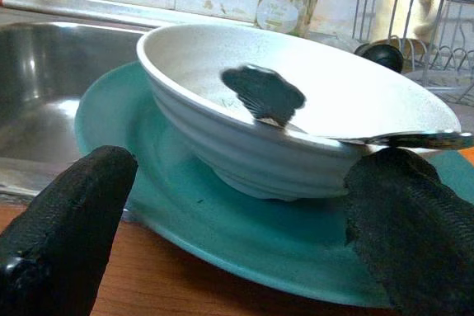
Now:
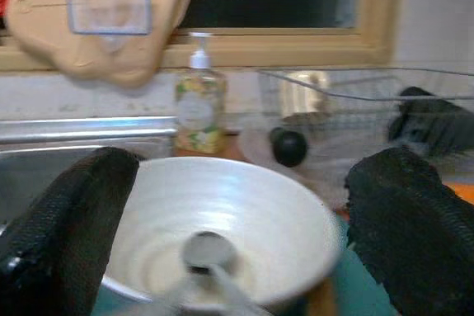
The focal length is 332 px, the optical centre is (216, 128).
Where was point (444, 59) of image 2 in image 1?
out of view
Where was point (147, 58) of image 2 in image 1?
out of view
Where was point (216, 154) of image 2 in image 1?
hidden
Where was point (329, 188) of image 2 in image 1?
hidden
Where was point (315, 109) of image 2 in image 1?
[416, 36]
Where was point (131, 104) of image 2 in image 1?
[210, 2]
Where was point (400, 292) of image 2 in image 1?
on the gripper
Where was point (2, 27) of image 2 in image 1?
out of view
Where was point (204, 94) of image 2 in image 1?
out of view
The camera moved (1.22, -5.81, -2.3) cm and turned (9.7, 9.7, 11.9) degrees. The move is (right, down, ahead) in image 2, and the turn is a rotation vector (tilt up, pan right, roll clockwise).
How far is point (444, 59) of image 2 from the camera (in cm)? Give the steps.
In image 1: out of view, so can't triangulate
Depth ≈ 65.7 cm
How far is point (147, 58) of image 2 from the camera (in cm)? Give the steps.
In image 1: out of view, so can't triangulate
Depth ≈ 57.4 cm
